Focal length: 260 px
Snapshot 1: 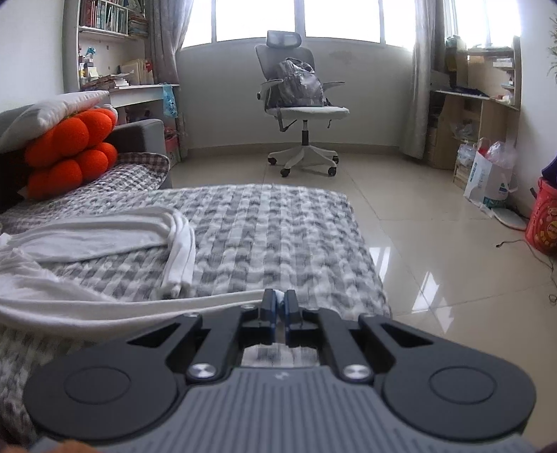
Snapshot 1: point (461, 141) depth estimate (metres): 1.8
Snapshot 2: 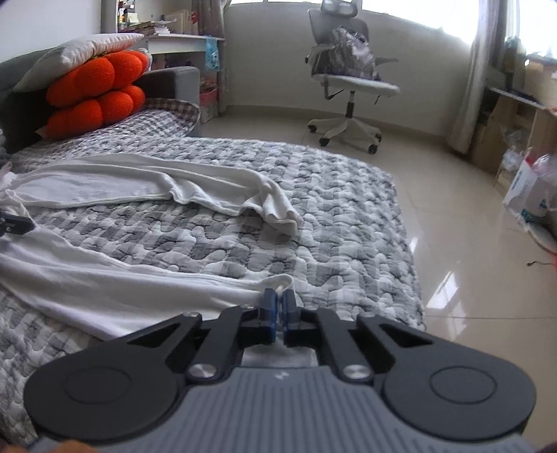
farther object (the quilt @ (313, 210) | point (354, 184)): point (354, 184)
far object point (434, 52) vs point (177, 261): point (434, 52)
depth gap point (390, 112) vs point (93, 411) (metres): 2.0
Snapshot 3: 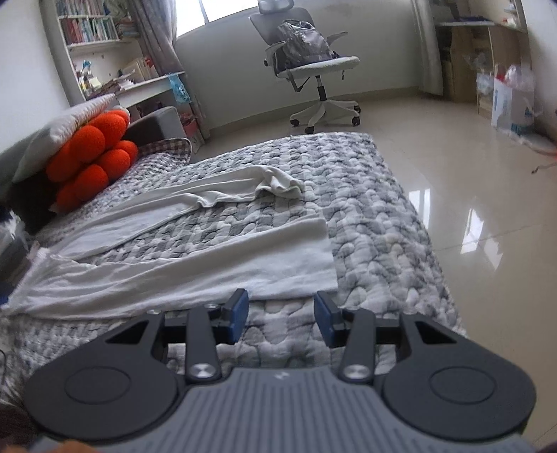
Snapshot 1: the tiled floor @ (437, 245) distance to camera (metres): 1.0
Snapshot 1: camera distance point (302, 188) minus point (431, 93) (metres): -1.3
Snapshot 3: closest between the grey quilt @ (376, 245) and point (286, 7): grey quilt @ (376, 245)
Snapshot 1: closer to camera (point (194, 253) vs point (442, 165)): point (194, 253)
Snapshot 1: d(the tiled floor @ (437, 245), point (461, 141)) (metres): 1.4
